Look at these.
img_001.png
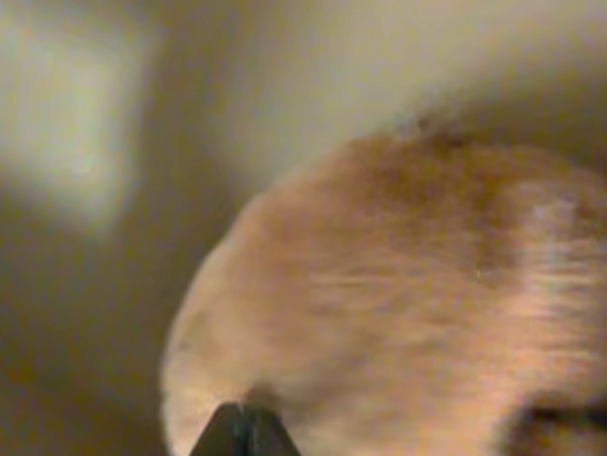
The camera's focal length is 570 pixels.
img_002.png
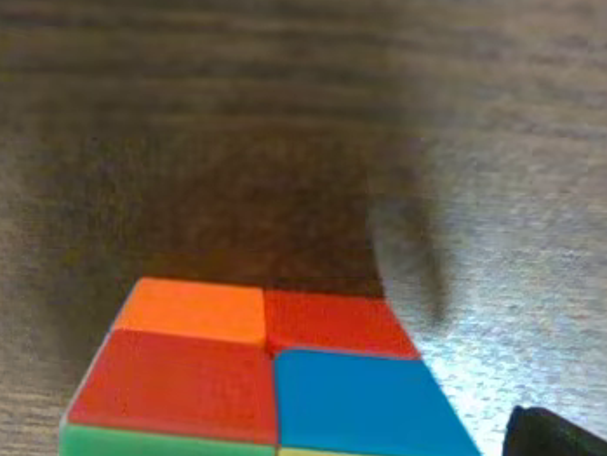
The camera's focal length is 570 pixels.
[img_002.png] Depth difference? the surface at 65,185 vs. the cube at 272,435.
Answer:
3.8 cm.
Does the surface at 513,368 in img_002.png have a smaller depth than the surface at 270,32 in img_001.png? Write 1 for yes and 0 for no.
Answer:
1
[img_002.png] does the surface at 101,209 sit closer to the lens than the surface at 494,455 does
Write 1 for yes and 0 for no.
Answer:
1
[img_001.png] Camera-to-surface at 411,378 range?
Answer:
11.2 cm.
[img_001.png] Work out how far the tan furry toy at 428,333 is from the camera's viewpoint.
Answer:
11.4 cm.
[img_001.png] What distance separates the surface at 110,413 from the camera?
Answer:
17.6 cm.
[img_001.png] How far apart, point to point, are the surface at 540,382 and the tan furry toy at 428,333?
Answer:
2.7 cm.
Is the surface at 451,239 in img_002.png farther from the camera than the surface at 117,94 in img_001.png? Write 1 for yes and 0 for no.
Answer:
0
